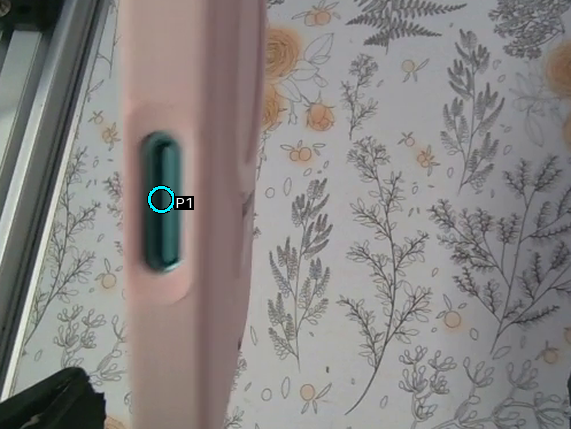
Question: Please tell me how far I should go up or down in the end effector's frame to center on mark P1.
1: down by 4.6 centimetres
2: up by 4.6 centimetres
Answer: 2

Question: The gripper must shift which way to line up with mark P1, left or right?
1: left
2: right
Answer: 1

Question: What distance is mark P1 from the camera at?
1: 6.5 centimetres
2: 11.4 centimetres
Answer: 1

